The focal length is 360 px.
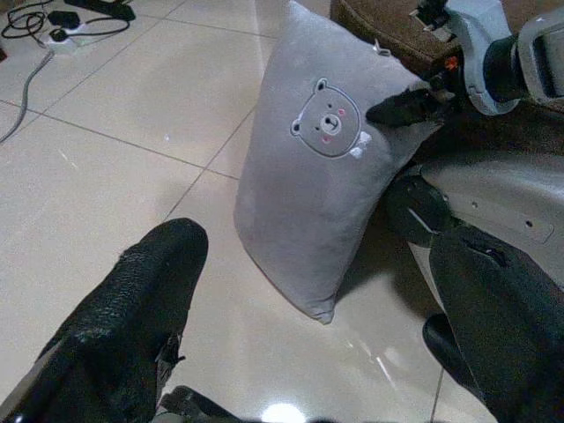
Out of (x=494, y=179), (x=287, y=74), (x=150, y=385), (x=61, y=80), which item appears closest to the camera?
(x=150, y=385)

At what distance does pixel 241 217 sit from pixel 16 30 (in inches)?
51.15

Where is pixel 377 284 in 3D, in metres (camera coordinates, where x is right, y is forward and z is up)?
(0.159, 0.631, -0.130)

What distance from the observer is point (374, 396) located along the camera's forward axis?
529 mm

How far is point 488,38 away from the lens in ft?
0.91

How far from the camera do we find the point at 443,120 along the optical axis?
34.3 cm

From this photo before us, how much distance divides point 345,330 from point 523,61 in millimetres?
456

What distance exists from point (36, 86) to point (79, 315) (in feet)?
4.21

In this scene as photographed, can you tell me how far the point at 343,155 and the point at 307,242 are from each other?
146 mm

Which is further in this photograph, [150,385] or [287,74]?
[287,74]

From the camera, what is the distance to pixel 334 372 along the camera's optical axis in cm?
55.1

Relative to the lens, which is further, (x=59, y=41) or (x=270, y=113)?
(x=59, y=41)

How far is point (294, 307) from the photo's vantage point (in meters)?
0.61

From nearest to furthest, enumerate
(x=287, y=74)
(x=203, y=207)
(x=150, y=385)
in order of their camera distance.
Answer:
(x=150, y=385) < (x=287, y=74) < (x=203, y=207)

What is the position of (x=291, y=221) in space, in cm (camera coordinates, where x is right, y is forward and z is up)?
(0.7, 51.3, -1.6)

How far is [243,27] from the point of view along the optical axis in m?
1.17

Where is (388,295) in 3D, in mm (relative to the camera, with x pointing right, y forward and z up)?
(175, 619, -147)

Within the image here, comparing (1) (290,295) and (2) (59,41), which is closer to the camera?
(1) (290,295)

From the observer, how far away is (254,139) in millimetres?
524

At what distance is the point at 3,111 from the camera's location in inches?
39.48

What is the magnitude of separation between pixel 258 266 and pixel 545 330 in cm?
60.7

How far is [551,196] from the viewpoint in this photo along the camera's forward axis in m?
0.29
